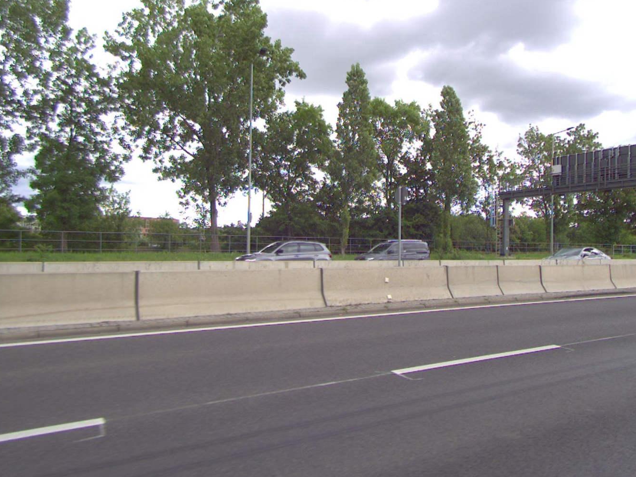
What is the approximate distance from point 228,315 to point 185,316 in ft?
2.25

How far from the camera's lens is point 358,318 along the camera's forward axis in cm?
826

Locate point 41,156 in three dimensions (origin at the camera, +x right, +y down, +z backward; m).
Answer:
(-16.54, -4.74, -28.18)

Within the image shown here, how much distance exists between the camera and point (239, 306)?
839cm

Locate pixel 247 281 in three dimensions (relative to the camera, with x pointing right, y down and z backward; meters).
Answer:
(-1.28, 0.76, -8.61)

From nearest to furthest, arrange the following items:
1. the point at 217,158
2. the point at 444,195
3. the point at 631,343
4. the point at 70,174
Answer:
the point at 631,343, the point at 70,174, the point at 217,158, the point at 444,195

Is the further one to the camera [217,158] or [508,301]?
[217,158]

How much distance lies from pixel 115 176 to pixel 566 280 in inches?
1063

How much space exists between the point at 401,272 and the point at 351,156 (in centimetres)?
2228

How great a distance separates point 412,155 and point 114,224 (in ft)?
86.0

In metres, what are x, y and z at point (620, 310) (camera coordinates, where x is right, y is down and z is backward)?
(6.44, 1.46, -10.01)

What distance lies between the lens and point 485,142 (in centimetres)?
4403

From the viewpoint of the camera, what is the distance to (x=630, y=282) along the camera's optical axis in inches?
602

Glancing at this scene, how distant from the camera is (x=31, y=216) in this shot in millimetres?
28206

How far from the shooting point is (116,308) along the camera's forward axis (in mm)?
7370

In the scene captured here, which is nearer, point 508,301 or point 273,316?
point 273,316

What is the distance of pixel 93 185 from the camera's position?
95.8 ft

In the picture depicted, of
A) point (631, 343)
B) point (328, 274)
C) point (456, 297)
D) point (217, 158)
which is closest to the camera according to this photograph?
point (631, 343)

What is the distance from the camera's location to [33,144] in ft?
92.2

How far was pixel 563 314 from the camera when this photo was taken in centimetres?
920

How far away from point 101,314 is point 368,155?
2670 cm

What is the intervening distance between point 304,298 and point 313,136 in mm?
27982

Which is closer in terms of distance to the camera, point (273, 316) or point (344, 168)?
point (273, 316)
